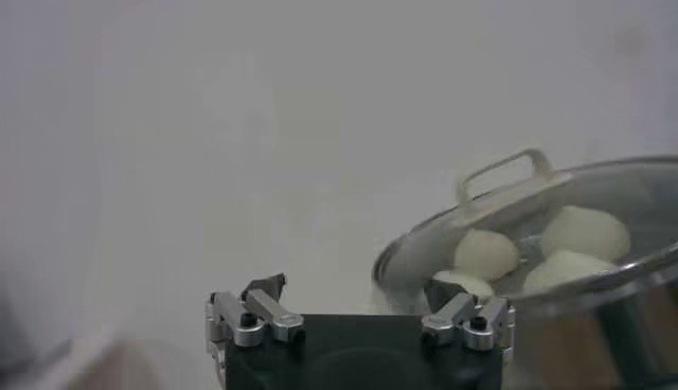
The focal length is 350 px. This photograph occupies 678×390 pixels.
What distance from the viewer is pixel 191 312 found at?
0.670 m

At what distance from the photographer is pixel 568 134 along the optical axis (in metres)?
0.647

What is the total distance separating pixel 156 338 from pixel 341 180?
470 millimetres

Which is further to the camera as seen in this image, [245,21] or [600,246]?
[245,21]

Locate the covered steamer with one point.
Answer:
(552, 254)

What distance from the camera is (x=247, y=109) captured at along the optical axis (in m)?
0.668

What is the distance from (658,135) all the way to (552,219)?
48.3cm

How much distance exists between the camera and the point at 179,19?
2.140ft

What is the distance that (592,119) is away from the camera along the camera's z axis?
0.646 meters

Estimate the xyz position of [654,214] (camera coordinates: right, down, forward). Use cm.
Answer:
(30.5, 1.7, 33.5)

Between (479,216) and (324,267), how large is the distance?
40.9 cm

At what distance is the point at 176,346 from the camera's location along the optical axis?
2.195 feet

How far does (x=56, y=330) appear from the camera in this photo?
2.167 feet

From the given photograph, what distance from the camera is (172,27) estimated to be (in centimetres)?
65.6

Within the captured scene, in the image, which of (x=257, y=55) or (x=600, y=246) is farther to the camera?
(x=257, y=55)

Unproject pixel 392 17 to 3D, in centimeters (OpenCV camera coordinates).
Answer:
(9.7, -33.4, 64.9)

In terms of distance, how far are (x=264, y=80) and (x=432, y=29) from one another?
33.4 centimetres
